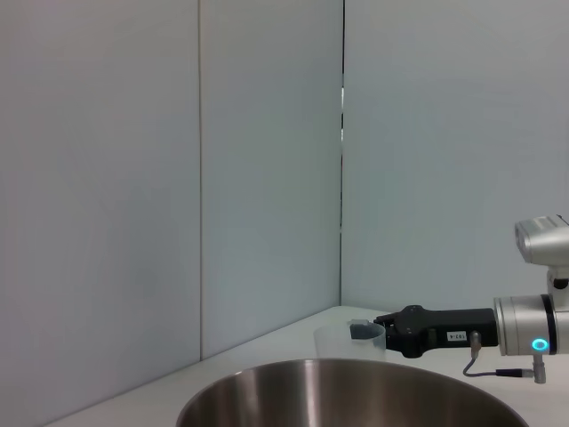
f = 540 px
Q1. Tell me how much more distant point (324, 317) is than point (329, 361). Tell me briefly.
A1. Estimated 49.2 cm.

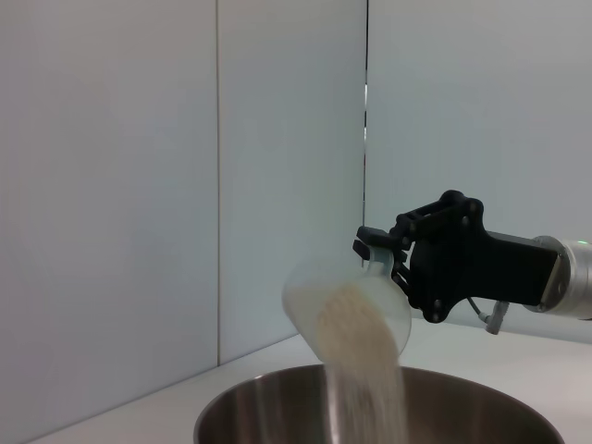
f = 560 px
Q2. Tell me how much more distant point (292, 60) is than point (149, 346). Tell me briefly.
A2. Estimated 20.9 cm.

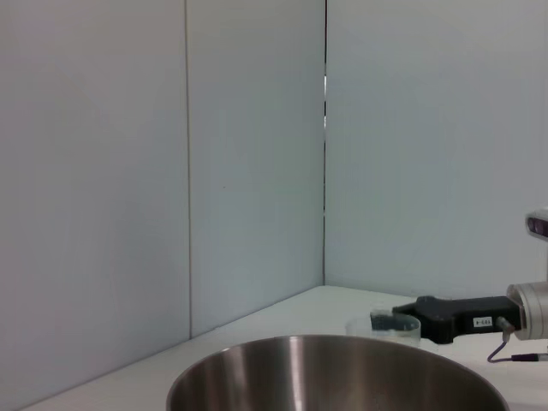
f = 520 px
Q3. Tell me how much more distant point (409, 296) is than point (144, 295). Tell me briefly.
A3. Estimated 31.9 cm.

